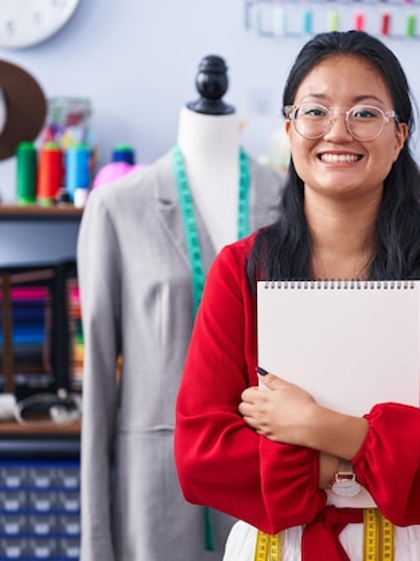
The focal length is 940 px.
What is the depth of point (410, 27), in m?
2.424
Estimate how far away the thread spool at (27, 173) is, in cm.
214.6
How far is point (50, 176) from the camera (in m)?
2.148
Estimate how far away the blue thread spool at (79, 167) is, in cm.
214.5
